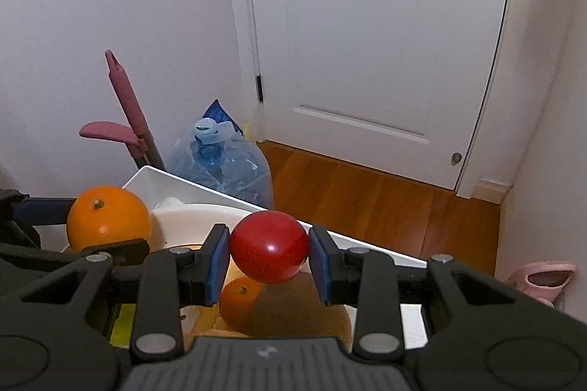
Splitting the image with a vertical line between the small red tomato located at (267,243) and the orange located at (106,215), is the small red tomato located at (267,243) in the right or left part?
Right.

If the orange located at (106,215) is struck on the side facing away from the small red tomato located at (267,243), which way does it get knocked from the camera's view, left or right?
Right.

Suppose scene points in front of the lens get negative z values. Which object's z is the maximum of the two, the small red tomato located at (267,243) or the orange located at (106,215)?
The small red tomato.

